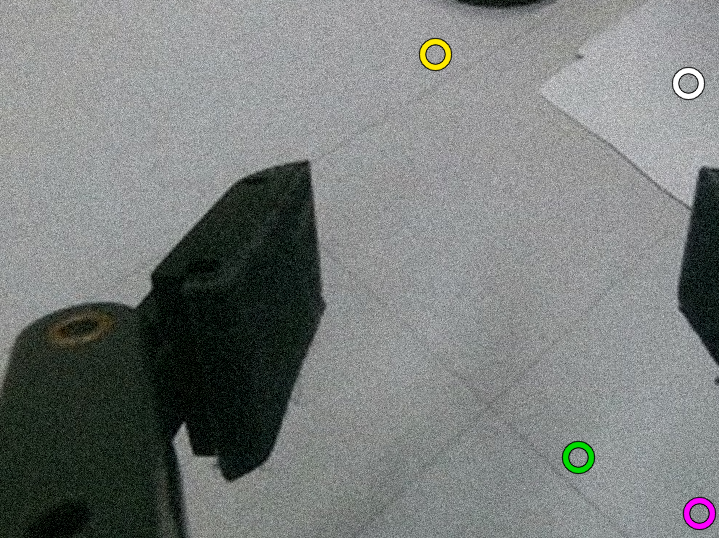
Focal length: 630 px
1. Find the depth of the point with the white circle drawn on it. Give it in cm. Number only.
21.2
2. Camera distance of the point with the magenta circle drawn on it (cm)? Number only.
13.4
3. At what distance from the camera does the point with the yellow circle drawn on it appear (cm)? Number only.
22.7
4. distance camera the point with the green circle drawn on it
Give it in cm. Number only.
14.4
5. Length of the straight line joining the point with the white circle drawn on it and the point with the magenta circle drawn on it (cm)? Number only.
15.2
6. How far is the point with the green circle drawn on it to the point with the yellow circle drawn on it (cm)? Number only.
15.0
